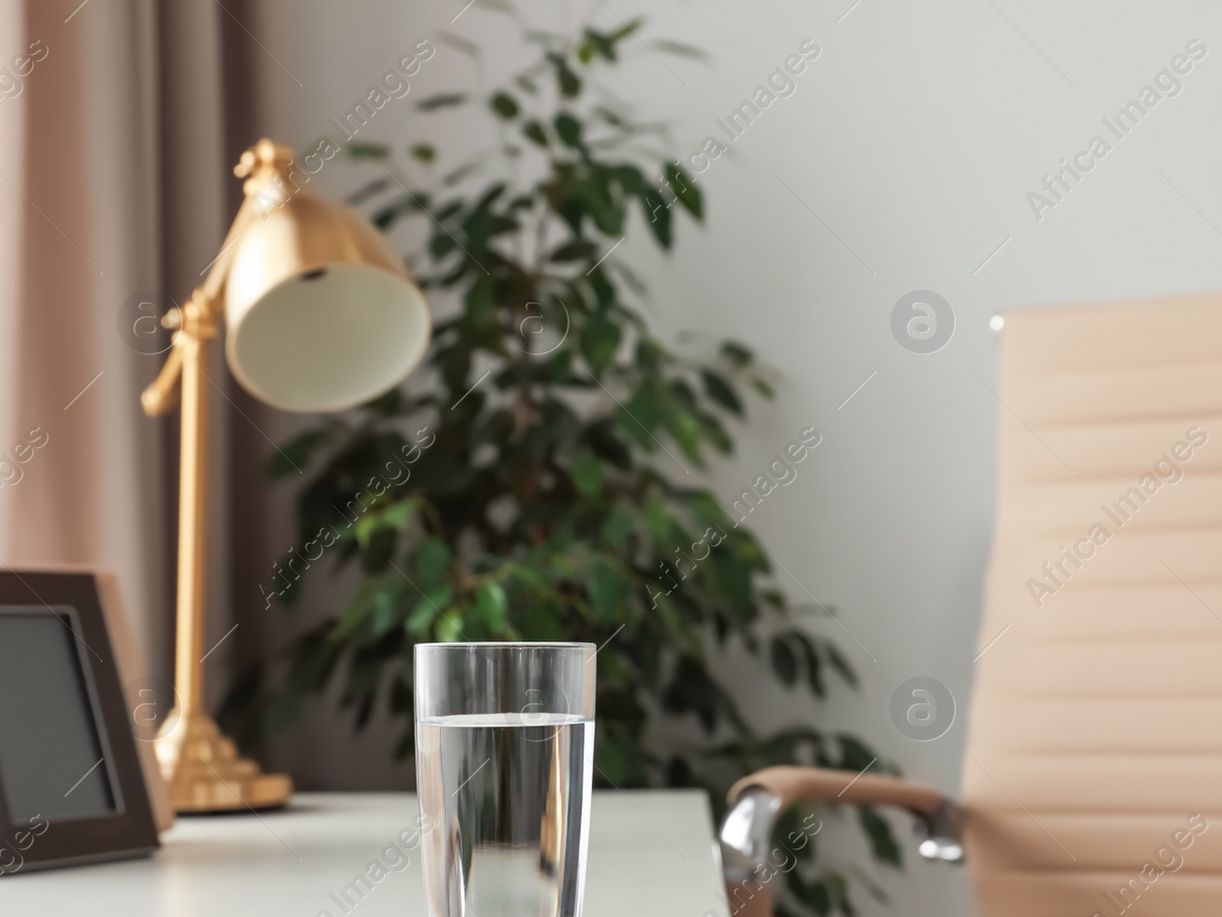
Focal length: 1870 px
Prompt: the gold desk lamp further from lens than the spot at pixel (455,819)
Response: yes

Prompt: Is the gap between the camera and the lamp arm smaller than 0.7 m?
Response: no

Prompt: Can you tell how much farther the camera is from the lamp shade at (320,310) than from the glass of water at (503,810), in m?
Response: 0.49

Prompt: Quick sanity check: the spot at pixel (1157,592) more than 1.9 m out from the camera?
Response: no

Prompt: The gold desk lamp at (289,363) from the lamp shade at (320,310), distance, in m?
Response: 0.05

